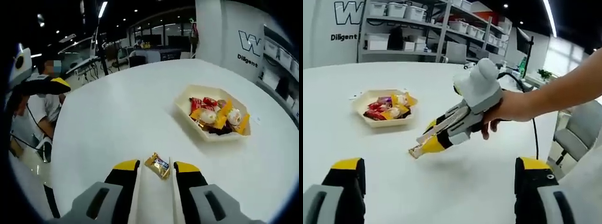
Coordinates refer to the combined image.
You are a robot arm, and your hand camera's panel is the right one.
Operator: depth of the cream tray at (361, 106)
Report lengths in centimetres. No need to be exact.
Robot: 36
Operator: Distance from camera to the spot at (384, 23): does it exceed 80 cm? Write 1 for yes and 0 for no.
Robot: 1
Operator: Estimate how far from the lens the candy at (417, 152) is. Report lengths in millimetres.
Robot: 270
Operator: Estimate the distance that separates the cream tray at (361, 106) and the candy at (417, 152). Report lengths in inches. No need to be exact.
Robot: 10
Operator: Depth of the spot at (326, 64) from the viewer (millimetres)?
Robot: 1531
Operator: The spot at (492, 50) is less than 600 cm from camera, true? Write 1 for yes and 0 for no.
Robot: 1
